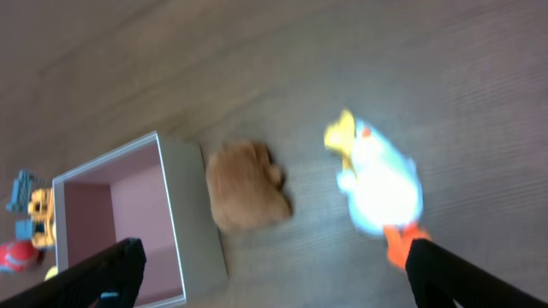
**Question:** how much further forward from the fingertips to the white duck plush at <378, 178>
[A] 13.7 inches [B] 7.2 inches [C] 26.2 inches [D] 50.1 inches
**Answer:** B

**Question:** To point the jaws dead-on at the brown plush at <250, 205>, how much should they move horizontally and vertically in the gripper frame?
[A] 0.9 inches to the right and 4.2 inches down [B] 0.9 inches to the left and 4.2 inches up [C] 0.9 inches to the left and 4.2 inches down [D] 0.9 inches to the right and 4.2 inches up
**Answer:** C

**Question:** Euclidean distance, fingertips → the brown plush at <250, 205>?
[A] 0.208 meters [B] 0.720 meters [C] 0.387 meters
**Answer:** A

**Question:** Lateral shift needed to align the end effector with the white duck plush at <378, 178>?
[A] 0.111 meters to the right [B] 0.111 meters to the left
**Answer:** A

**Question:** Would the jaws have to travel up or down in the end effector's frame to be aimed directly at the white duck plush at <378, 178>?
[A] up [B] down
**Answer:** B

